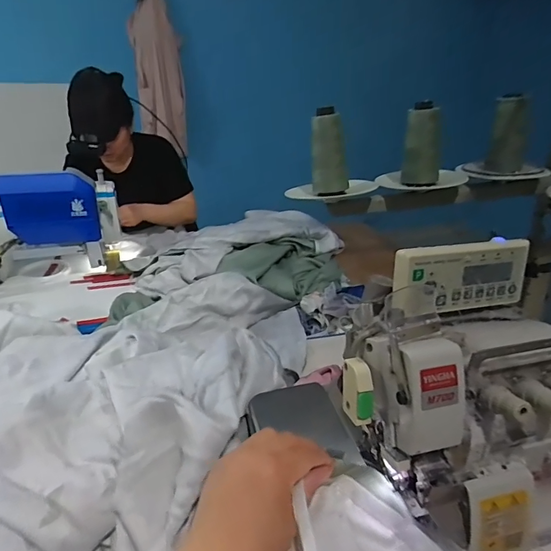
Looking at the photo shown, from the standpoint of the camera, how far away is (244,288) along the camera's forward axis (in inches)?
34.67

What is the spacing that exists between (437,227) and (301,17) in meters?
1.16

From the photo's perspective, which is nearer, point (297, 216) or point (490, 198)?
point (490, 198)

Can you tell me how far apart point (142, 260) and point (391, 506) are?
908 mm

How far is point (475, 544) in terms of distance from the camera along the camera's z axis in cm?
37.7

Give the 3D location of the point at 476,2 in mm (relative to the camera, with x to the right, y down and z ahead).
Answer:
(492, -666, 1012)

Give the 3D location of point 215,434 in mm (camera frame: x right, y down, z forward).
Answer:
(-58, 153, 401)

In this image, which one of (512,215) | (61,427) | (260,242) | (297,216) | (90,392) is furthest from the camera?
(297,216)

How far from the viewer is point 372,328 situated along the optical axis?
0.37 metres

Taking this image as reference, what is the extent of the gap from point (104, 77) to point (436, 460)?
4.188ft

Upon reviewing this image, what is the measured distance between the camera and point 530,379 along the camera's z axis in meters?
0.37

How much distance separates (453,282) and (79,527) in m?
0.43

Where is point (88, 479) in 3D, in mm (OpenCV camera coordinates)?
(-184, 201, 409)

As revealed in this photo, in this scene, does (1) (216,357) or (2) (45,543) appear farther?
(1) (216,357)

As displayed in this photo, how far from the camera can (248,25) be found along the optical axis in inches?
78.59

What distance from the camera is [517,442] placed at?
0.38m

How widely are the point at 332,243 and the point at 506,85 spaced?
0.50m

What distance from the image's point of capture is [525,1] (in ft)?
2.66

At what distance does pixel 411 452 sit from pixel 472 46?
104.3 cm

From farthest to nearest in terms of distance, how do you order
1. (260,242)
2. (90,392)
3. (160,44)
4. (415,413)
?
(160,44), (260,242), (90,392), (415,413)

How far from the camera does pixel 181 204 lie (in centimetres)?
146.1

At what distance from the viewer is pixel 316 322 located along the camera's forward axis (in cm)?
86.2

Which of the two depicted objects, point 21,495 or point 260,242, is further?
point 260,242
